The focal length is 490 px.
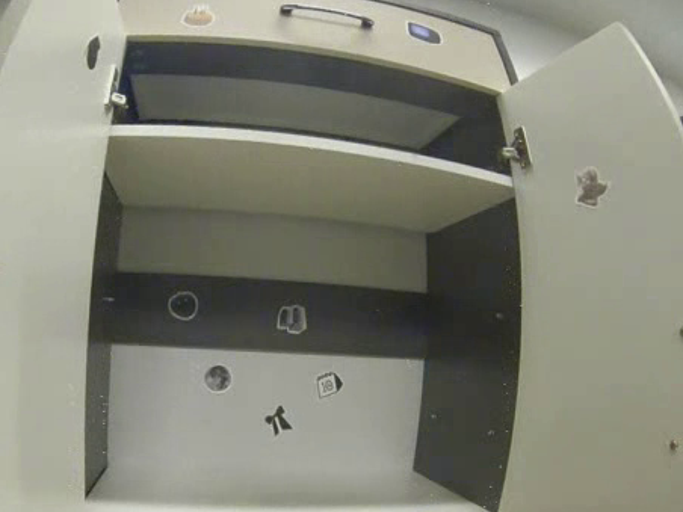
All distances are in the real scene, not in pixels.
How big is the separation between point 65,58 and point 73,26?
1.47 inches

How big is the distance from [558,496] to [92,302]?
0.543 m

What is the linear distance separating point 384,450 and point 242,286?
0.376 meters

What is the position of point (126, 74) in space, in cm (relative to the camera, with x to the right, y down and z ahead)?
(-24.8, -28.2, 54.3)

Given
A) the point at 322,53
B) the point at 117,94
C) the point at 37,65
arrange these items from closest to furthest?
the point at 37,65 < the point at 117,94 < the point at 322,53

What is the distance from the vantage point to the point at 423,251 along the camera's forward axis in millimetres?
835

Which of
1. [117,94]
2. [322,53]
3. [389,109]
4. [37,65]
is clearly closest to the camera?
[37,65]

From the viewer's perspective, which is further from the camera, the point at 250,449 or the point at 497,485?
the point at 250,449

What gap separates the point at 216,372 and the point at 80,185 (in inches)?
16.28

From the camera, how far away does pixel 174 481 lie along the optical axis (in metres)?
0.544

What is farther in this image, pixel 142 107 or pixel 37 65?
pixel 142 107

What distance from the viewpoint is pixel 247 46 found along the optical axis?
21.15 inches

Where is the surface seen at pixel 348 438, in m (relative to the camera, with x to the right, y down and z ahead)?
(0.020, 0.320, 0.708)

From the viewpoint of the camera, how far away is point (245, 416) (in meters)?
0.663

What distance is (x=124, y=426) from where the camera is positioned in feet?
1.963

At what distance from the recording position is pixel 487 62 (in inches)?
24.57

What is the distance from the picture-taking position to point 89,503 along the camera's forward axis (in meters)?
0.405

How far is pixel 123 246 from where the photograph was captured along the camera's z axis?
668mm

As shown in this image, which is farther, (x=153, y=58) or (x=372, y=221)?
(x=372, y=221)

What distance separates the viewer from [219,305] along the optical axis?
0.693 metres

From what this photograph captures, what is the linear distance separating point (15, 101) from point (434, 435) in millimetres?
707

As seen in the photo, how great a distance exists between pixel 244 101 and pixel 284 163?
0.195 meters

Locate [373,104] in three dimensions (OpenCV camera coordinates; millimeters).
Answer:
(59, -256, 692)
